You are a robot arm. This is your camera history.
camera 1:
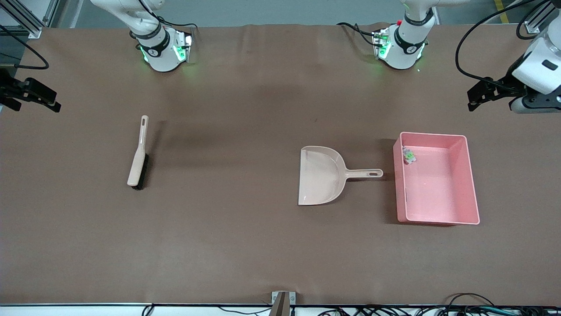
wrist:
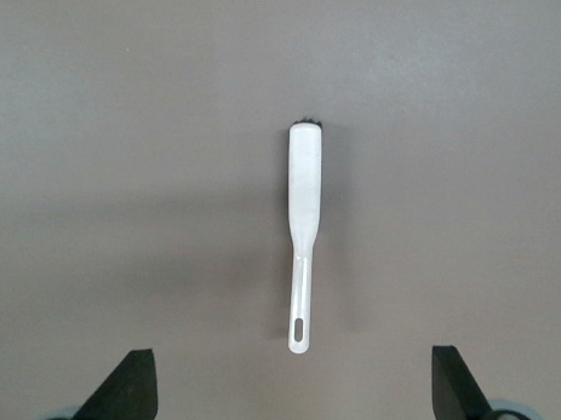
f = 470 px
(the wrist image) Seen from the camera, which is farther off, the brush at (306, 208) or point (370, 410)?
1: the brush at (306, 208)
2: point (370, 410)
2
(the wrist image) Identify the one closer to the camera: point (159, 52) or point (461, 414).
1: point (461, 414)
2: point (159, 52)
1
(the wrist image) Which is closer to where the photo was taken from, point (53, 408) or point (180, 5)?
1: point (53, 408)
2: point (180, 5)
2
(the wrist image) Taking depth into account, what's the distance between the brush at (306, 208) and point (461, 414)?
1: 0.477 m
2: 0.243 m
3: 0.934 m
1
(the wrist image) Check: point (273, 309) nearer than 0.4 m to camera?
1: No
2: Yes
1
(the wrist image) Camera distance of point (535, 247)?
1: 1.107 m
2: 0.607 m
2
